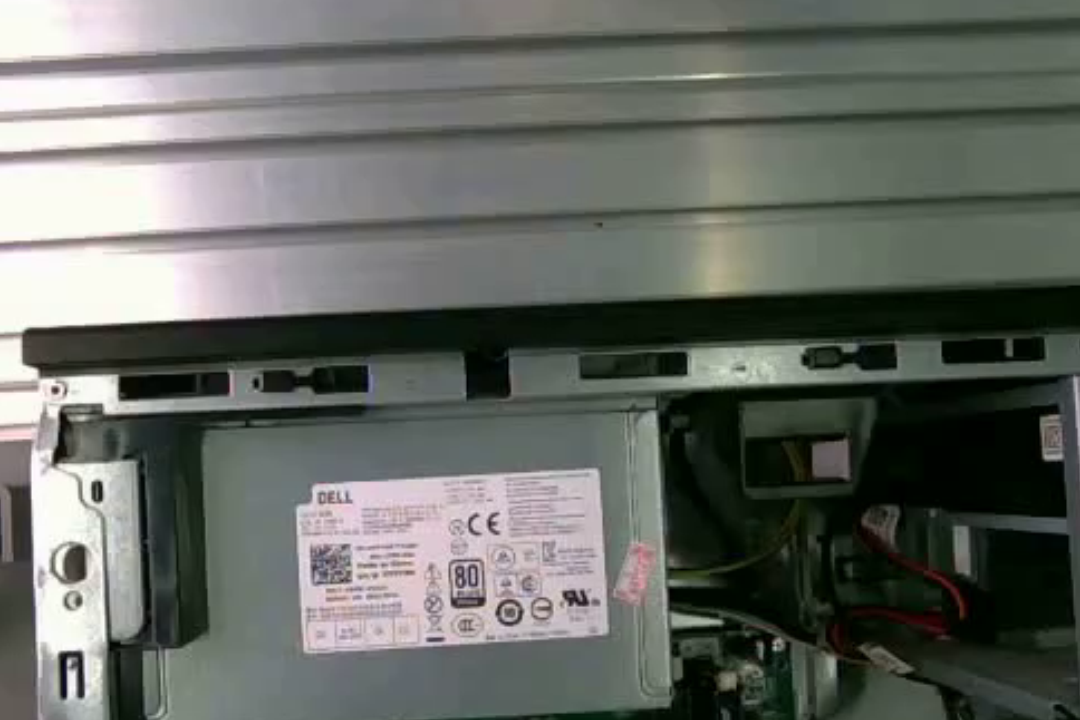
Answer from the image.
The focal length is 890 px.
How broad is the grey power supply box? -> About 76 mm
What is the real-world size of the grey power supply box at its longest? -> About 115 mm
What's the distance to the grey power supply box from the camera position? -> About 222 mm
